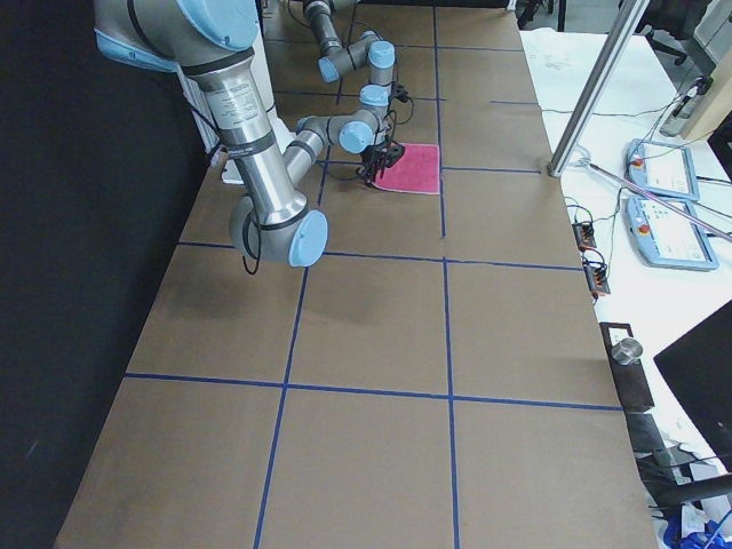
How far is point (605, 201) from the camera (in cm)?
151.3
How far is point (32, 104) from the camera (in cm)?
77.8
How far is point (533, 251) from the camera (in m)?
1.26
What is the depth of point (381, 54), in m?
1.24
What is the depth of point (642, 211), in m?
1.45
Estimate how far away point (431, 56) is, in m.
1.88
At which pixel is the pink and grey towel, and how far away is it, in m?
(416, 169), 1.448 m
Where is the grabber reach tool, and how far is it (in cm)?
(579, 157), 163.1 cm
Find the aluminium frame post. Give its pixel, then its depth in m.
(577, 125), 1.264 m
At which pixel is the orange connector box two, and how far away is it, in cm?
(595, 271), 129.0 cm
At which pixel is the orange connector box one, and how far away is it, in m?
(585, 233), 1.374 m
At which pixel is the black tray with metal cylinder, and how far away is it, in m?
(631, 380), 1.067 m
